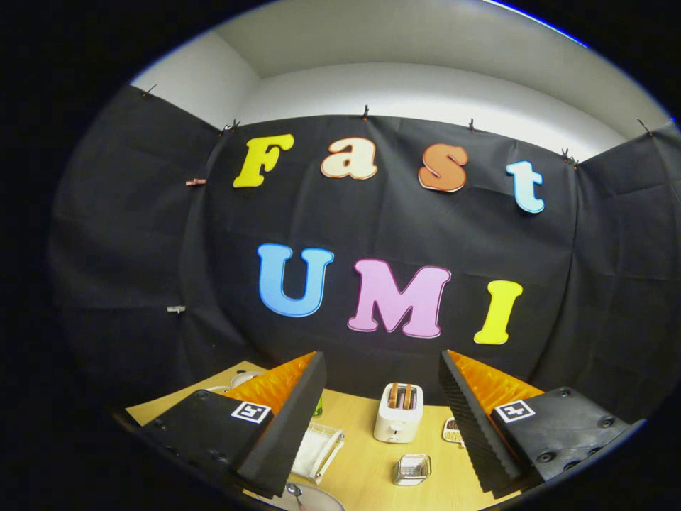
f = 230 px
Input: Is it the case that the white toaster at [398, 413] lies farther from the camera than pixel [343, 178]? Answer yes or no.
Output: No.
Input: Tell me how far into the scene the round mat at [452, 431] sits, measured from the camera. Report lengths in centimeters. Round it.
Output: Maybe 46 cm.
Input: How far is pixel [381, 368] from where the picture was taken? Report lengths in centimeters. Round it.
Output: The camera is 79 cm from pixel [381, 368].
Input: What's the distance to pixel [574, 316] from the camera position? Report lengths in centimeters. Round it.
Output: Roughly 55 cm from the viewpoint.
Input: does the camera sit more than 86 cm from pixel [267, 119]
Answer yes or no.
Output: Yes.
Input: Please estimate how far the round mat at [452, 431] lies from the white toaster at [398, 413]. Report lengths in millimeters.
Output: 247 mm or so.
